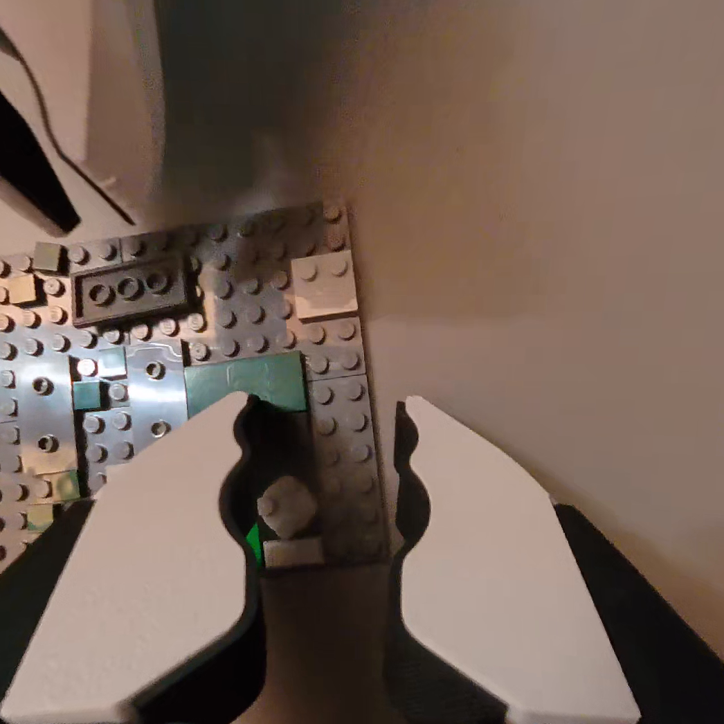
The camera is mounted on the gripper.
Can you tell me which is farther away, the spot at 414,268 or the spot at 484,518?
Answer:
the spot at 414,268
I'd like to know which is nearer the camera: the spot at 195,61 or the spot at 419,585.
Answer:
the spot at 419,585
Say the depth of the spot at 433,396.
Answer:
15 centimetres
Give the depth of the spot at 491,330 relative to the camera.
Answer:
15 centimetres
please estimate depth for the spot at 326,124
Answer:
17 centimetres
Measure how far the spot at 484,518 and the spot at 433,396 are from each other.
Answer:
6 centimetres
